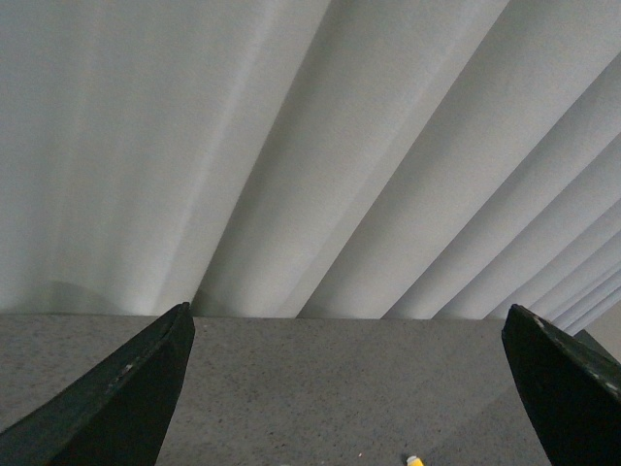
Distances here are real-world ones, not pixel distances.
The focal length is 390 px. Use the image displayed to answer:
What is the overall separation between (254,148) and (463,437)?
1.526 feet

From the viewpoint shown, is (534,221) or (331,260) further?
(534,221)

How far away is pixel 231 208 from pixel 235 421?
0.680 feet

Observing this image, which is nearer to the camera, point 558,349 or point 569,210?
point 558,349

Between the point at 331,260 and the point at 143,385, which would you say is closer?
the point at 143,385

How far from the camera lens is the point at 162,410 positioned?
0.08 meters

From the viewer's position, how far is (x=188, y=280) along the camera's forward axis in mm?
415

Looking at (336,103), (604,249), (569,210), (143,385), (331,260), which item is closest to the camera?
(143,385)

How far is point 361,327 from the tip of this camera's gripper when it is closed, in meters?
0.52

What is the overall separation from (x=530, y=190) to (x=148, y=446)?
559 mm

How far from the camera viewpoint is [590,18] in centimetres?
35.1

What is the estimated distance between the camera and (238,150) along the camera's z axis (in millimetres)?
317

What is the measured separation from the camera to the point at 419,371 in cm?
58.4

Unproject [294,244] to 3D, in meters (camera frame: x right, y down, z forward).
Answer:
(-0.017, 0.006, 0.429)

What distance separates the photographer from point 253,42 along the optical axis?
0.843ft

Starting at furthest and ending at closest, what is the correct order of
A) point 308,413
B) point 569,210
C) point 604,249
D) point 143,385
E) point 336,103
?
point 604,249 → point 569,210 → point 308,413 → point 336,103 → point 143,385

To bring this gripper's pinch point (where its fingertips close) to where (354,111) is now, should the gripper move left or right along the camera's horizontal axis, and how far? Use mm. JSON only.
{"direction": "right", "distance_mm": 31}

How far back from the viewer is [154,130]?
316mm

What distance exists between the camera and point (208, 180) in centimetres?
31.9

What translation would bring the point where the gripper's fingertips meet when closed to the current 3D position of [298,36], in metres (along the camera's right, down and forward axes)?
(-0.017, -0.164, 0.170)

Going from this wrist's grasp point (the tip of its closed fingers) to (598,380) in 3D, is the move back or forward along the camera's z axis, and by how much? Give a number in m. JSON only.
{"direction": "back", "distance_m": 0.031}

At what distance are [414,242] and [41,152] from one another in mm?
413

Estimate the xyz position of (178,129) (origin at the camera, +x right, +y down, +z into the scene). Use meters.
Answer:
(-0.105, -0.087, 0.306)

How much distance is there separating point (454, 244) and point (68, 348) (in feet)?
1.64

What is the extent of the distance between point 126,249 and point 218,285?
5.08 inches

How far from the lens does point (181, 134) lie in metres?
0.31

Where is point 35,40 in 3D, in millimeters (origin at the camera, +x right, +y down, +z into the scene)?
(-169, -122, 236)
